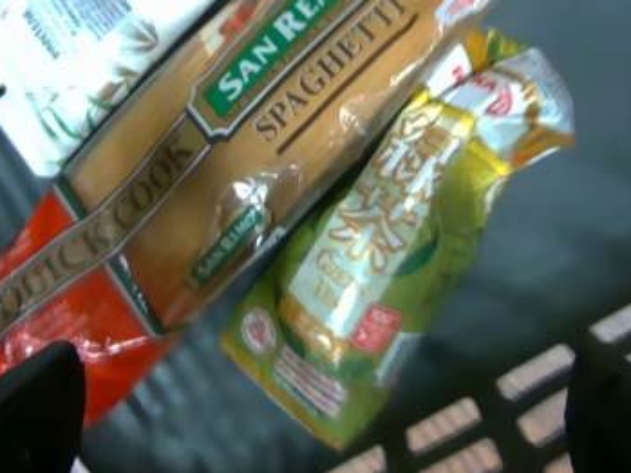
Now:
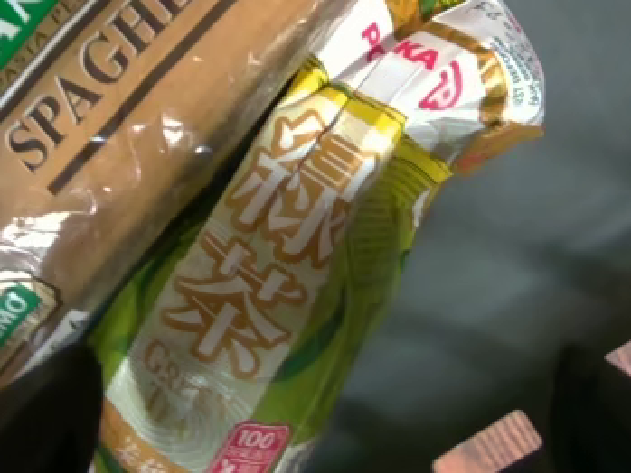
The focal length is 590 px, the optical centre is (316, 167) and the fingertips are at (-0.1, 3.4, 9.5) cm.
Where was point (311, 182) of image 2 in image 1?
[422, 153]
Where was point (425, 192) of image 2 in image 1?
[494, 183]
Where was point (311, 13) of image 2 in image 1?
[425, 58]
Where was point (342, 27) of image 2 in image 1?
[441, 67]
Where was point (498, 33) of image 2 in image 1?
[537, 72]
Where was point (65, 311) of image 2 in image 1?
[275, 227]
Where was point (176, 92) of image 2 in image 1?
[350, 99]
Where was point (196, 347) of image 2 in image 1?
[349, 251]
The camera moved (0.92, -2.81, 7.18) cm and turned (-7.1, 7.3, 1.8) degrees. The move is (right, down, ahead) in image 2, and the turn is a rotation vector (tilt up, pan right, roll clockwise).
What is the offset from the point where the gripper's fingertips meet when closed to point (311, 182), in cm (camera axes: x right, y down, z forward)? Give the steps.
Same point in image 1: (422, 153)
Lens distortion: small
With the camera's turn undone = (422, 153) rotated by (7.1, -7.3, -1.8) degrees = (345, 78)
Parallax in y = 78 - 182 = -104 px
Pixels from centre = 78 - 167 = -89 px
Depth = (focal length * move down - pixels from centre * move ahead) / parallax = (590 * (-2.81) - (-89) * 7.18) / (-104) = (-1657.9 - (-639.02)) / (-104) = -1018.88 / (-104) = 9.8 cm
Right of the camera = (x - centre x) * depth / focal length = (311 - 316) * 9.8 / 590 = -0.1 cm
Down from the camera = (y - centre y) * depth / focal length = (182 - 167) * 9.8 / 590 = 0.2 cm
From the fingertips = (right, down, depth) - fingertips = (-0.1, 0.2, 9.8) - (-0.1, 3.4, 9.5) = (0.0, -3.2, 0.3) cm
Between the fingers? no
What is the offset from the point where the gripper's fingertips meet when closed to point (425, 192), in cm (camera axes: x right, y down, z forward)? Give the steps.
Same point in image 1: (494, 183)
Lens distortion: small
With the camera's turn undone = (494, 183) rotated by (7.1, -7.3, -1.8) degrees = (414, 106)
Parallax in y = 106 - 192 = -86 px
Pixels from centre = 106 - 167 = -61 px
Depth = (focal length * move down - pixels from centre * move ahead) / parallax = (590 * (-2.81) - (-61) * 7.18) / (-86) = (-1657.9 - (-437.98)) / (-86) = -1219.92 / (-86) = 14.2 cm
Right of the camera = (x - centre x) * depth / focal length = (425 - 316) * 14.2 / 590 = 2.6 cm
Down from the camera = (y - centre y) * depth / focal length = (192 - 167) * 14.2 / 590 = 0.6 cm
From the fingertips = (right, down, depth) - fingertips = (2.6, 0.6, 14.2) - (-0.1, 3.4, 9.5) = (2.7, -2.8, 4.7) cm
Between the fingers? no
